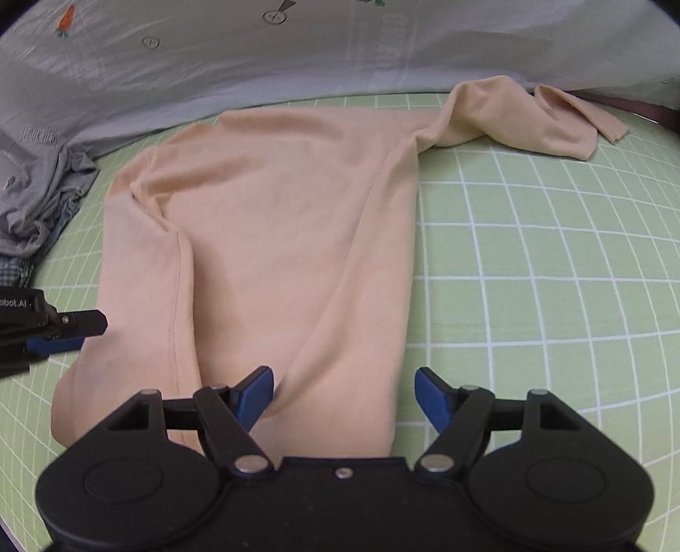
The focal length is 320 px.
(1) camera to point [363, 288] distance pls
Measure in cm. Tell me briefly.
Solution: 18.5 cm from the camera.
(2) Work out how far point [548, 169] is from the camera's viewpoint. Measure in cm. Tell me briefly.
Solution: Looks like 23.8 cm.
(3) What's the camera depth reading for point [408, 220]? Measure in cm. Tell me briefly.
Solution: It's roughly 21.5 cm from the lens.
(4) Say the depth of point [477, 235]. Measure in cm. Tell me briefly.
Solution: 21.3 cm.
